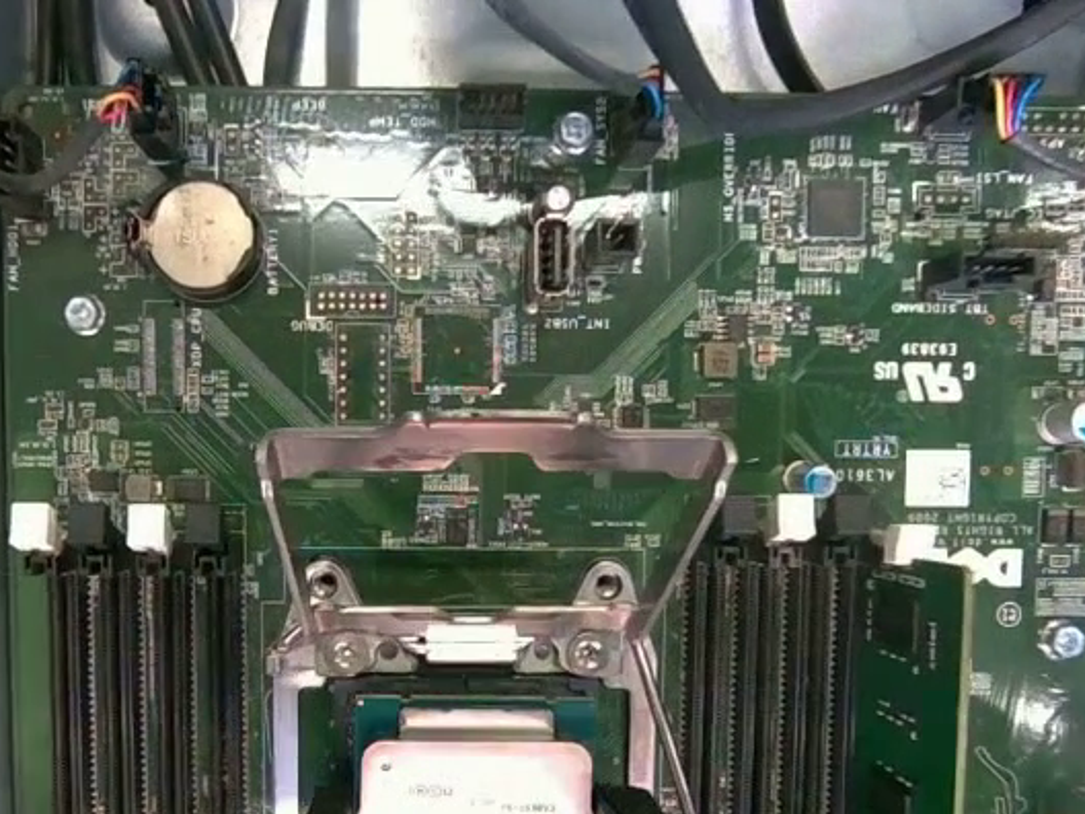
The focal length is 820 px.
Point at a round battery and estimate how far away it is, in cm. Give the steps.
Location: (208, 231)
Endpoints: (160, 188), (244, 286)
Size in the image = sqrt((244 - 160)**2 + (286 - 188)**2) = 129 px
True size ~ 2.4 cm
Depth = focal length * true size / size in the image = 820 * 2.4 / 129 = 15.3 cm
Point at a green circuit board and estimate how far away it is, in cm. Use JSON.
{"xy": [391, 331], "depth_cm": 16.0}
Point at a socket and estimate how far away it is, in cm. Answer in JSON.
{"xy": [319, 745], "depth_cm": 16.2}
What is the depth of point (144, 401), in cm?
16.0
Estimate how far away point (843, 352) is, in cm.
16.2
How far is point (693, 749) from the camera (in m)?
0.163
